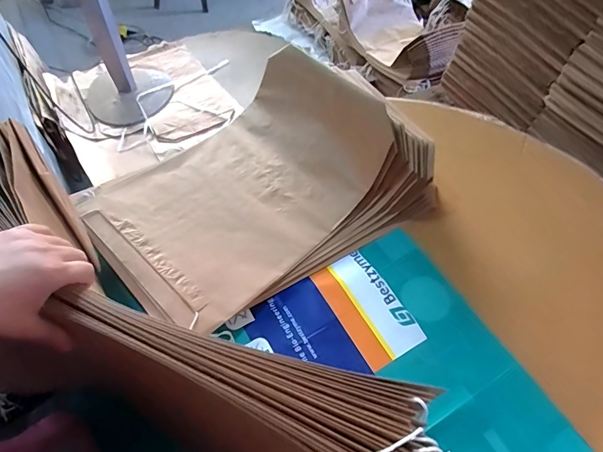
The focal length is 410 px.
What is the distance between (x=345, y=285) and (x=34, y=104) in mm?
1394

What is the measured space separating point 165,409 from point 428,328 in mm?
486

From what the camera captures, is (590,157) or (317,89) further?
(590,157)

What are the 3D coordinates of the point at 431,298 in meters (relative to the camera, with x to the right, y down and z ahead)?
(0.250, 0.141, 0.805)

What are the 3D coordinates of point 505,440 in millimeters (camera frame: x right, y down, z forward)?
(331, 349, 683)

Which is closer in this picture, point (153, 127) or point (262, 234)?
point (262, 234)

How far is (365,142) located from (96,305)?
1.955 ft

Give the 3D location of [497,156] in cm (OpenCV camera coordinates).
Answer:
(50.7, -18.1, 109.5)

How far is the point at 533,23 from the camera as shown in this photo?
1212 mm

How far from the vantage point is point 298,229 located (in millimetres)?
820

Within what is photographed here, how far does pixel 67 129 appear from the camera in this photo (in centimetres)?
157.0

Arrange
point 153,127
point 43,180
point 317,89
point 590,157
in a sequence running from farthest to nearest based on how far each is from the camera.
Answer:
1. point 153,127
2. point 590,157
3. point 317,89
4. point 43,180

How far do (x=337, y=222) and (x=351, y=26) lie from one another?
130.2 centimetres

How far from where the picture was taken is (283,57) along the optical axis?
87.4 cm

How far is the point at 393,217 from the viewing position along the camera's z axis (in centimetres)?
87.8

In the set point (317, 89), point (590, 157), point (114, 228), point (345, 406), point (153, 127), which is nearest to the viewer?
point (345, 406)

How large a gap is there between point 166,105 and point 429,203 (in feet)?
4.392

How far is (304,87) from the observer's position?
2.813 ft

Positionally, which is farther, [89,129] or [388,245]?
[89,129]

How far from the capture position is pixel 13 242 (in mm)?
333

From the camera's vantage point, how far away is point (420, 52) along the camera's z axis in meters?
1.579

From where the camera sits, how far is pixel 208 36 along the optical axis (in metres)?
1.986

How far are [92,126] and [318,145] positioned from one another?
1.302m
